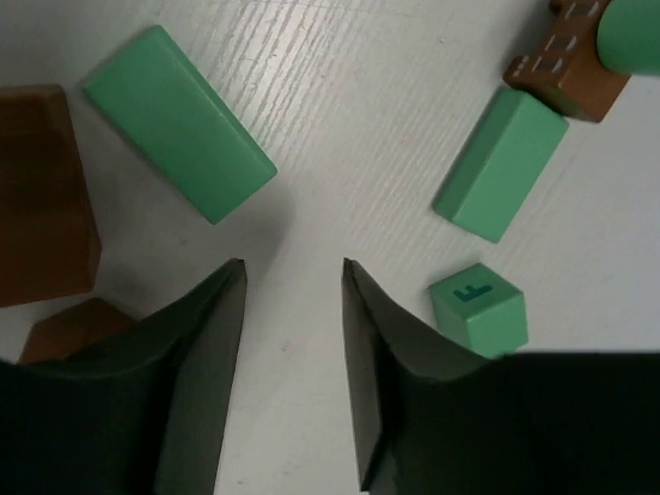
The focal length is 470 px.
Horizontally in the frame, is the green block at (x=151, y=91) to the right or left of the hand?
left
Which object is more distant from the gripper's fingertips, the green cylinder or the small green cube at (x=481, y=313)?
green cylinder
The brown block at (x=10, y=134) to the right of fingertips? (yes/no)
No.
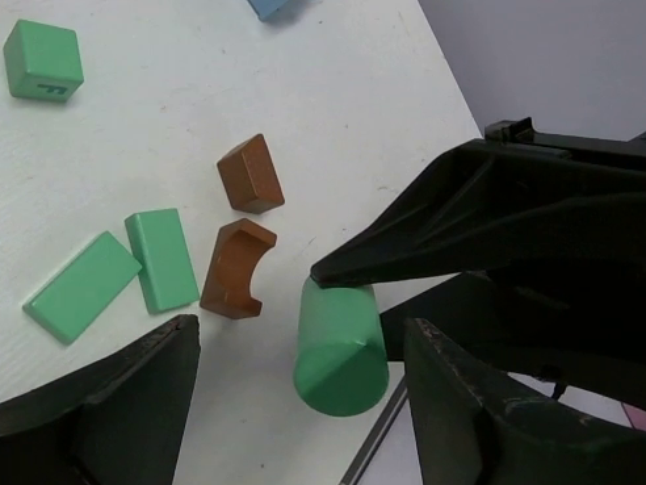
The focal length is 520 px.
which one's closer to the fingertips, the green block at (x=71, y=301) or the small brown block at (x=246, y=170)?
green block
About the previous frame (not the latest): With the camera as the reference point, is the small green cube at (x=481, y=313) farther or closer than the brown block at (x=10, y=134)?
farther
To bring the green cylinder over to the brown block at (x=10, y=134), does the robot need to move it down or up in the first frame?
down
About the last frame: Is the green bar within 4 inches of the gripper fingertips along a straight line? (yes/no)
No.
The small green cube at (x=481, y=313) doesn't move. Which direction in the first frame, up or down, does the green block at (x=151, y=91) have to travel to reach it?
down
